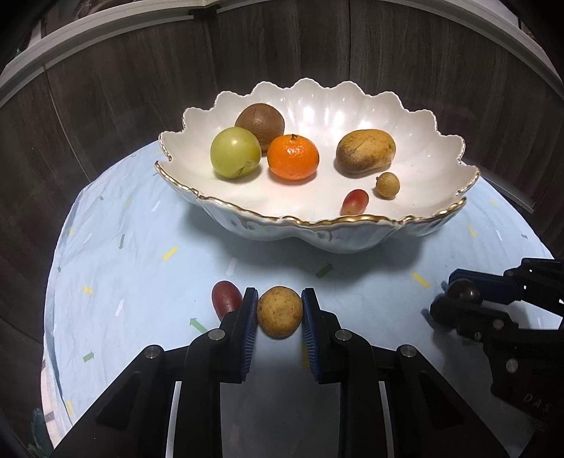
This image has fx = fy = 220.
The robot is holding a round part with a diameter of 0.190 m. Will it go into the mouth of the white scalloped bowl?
yes
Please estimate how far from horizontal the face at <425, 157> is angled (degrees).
58
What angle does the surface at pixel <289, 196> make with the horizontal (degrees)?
1
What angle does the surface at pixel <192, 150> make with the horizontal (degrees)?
55
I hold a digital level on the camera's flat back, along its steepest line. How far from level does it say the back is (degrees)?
41
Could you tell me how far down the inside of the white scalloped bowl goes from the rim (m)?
0.060
